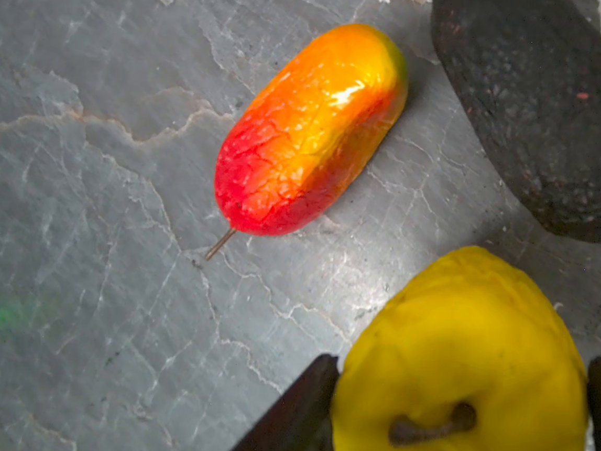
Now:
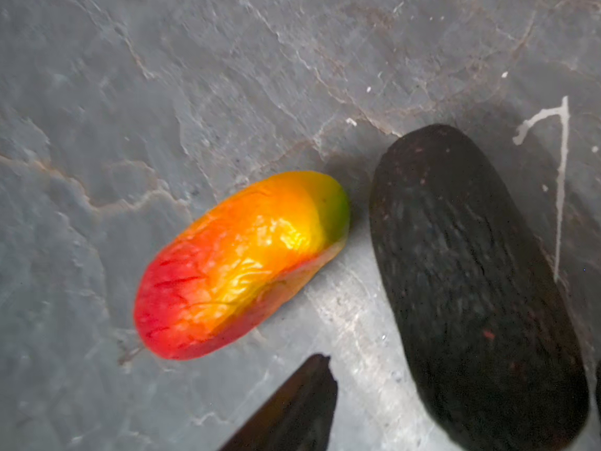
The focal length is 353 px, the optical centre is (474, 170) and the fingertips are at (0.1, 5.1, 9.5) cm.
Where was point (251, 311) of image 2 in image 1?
[332, 169]
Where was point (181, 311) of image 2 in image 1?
[267, 172]
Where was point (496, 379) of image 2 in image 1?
[597, 132]
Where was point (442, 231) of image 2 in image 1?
[519, 19]
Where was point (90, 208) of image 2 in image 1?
[135, 144]
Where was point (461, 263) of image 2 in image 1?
[543, 42]
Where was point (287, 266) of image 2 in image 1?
[363, 109]
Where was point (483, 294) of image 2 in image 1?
[570, 62]
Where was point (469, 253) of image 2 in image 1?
[549, 31]
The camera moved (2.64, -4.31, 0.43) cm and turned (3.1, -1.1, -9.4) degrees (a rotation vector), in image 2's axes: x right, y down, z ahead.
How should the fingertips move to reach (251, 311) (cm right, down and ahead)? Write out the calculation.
Same point in image 1: (332, 169)
Lens distortion: small
With the camera's turn undone = (332, 169) rotated by (-3.1, 1.1, 9.4) degrees = (340, 166)
Shift in y = 166 - 311 = -145 px
Pixels from centre = 166 - 170 = -4 px
Depth = (focal length · move down - pixels from centre · move ahead) / shift = (353 · (-4.31) - (-4) · 0.43) / (-145) = (-1521.43 - (-1.72)) / (-145) = -1519.71 / (-145) = 10.5 cm
Right of the camera ≈ -6.6 cm
Down from the camera ≈ 3.9 cm
Offset = (right, down, depth) - fingertips = (-6.6, 3.9, 10.5) - (0.1, 5.1, 9.5) = (-6.7, -1.2, 1.0) cm
Between the fingers? no
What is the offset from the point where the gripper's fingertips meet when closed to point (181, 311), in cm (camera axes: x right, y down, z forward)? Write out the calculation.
Same point in image 1: (267, 172)
Lens distortion: small
With the camera's turn undone = (267, 172) rotated by (-3.1, 1.1, 9.4) degrees = (277, 158)
Shift in y = 158 - 311 = -153 px
Pixels from centre = 158 - 170 = -12 px
Depth = (focal length · move down - pixels from centre · move ahead) / shift = (353 · (-4.31) - (-12) · 0.43) / (-153) = (-1521.43 - (-5.16)) / (-153) = -1516.27 / (-153) = 9.9 cm
Right of the camera ≈ -8.2 cm
Down from the camera ≈ 3.7 cm
Offset = (right, down, depth) - fingertips = (-8.2, 3.7, 9.9) - (0.1, 5.1, 9.5) = (-8.3, -1.4, 0.4) cm
Between the fingers? no
